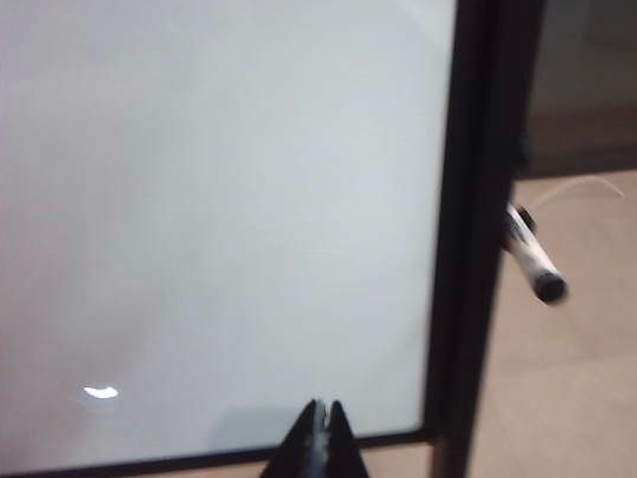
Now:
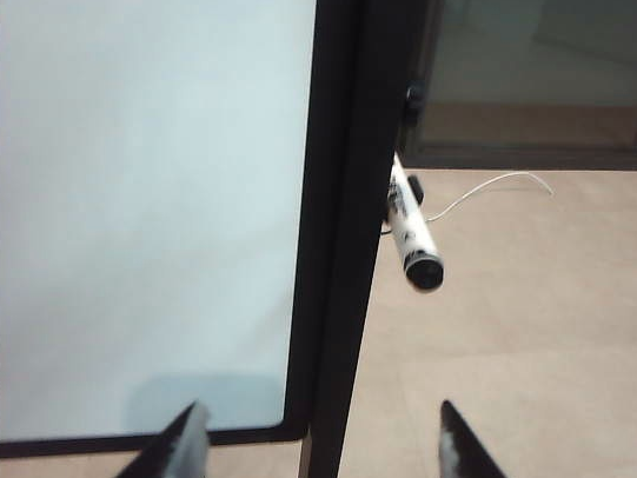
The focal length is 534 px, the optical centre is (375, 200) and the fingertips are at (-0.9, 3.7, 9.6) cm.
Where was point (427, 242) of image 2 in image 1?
[549, 264]
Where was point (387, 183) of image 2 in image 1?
[502, 214]
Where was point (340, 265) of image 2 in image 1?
[469, 289]
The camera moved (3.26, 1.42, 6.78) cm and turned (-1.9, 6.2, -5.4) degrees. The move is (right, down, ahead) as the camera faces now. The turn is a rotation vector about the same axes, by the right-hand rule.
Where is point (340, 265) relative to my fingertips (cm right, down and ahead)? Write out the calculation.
Same point in image 1: (469, 289)
Lens distortion: small
With the camera's turn undone = (469, 289) rotated by (1.9, -6.2, 5.4) degrees = (402, 276)
Shift in x = 402 - 340 = 62 px
Pixels from centre = 402 - 375 = 27 px
Depth = (focal length × move right - pixels from centre × move ahead) / shift = (534 × 3.26 - 27 × 6.78) / 62 = (1740.84 - 183.06) / 62 = 1557.78 / 62 = 25.1 cm
Right of the camera = (x - centre x) × depth / focal length = (340 - 375) × 25.1 / 534 = -1.6 cm
Down from the camera = (y - centre y) × depth / focal length = (265 - 200) × 25.1 / 534 = 3.1 cm
From the fingertips = (right, down, depth) - fingertips = (-1.6, 3.1, 25.1) - (-0.9, 3.7, 9.6) = (-0.7, -0.6, 15.5) cm
Would closing now pinch that exact spot? no
